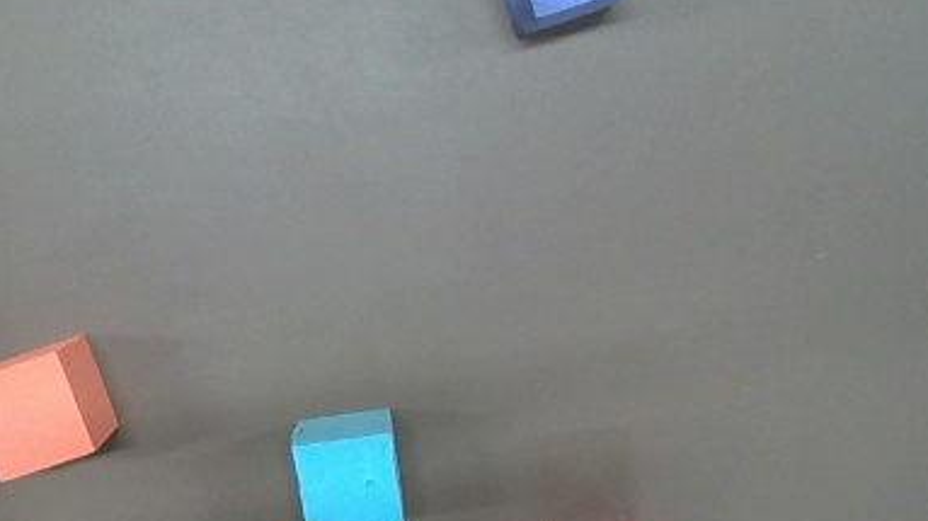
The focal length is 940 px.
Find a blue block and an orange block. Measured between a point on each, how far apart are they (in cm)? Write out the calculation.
Blue block: pixel (347, 454), depth ≈ 53.5 cm
Orange block: pixel (39, 405), depth ≈ 53.2 cm
Gap across the image ≈ 17.7 cm
Depth gap = 53.5 − 53.2 = 0.3 cm
Total distance = √(gap across the image² + depth gap²) = √(17.7² + 0.3²) = 17.7 cm
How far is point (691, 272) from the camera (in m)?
0.578
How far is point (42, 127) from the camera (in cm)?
55.8
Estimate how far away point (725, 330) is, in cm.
58.6
